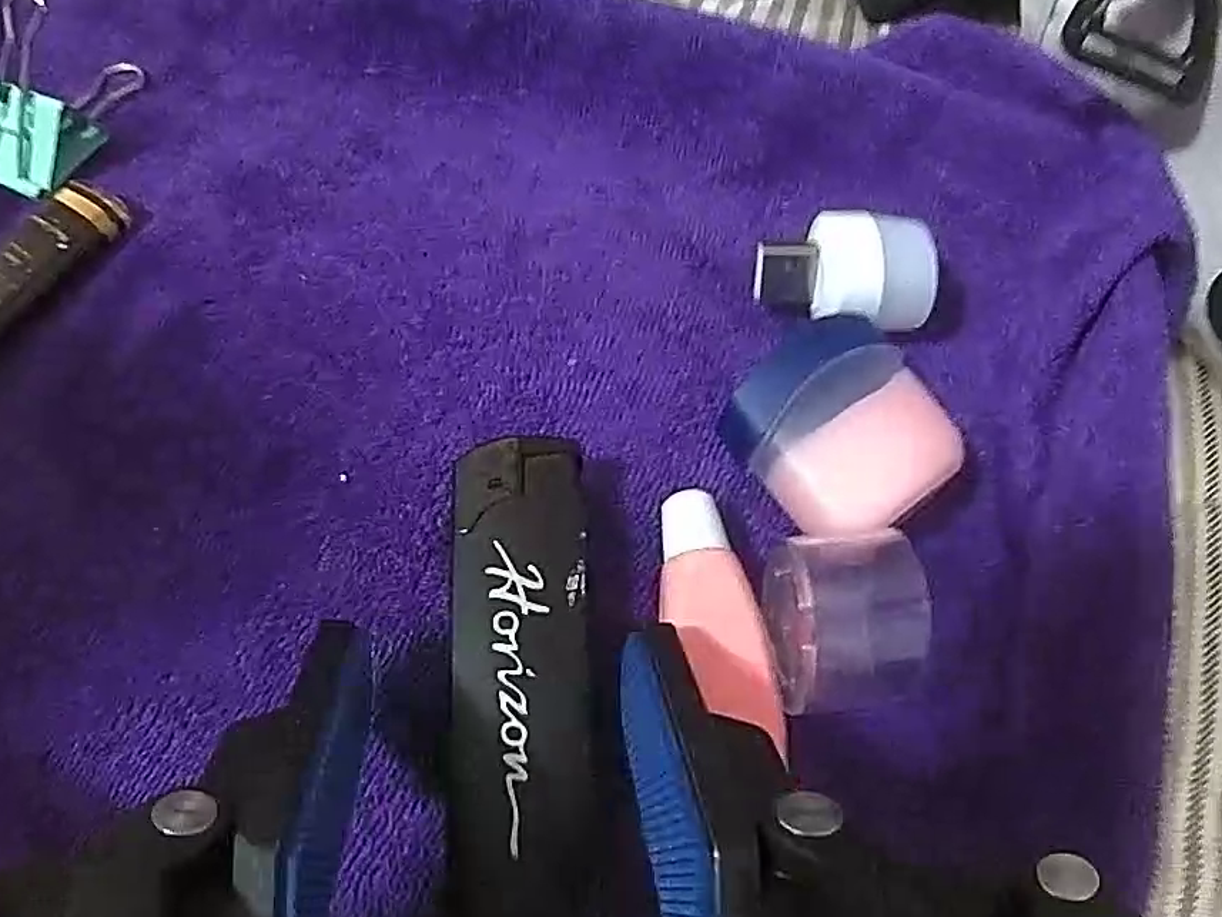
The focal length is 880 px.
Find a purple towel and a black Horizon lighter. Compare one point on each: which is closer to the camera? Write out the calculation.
Purple towel: at (405, 197), depth ≈ 19.1 cm
Black Horizon lighter: at (519, 710), depth ≈ 11.8 cm
Depths: 11.8 < 19.1
Closer: black Horizon lighter
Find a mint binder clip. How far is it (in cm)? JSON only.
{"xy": [30, 136], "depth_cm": 19.4}
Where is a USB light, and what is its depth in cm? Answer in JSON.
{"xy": [857, 271], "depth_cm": 15.1}
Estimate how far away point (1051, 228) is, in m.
0.151
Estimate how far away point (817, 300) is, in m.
0.160
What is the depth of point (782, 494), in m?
0.139
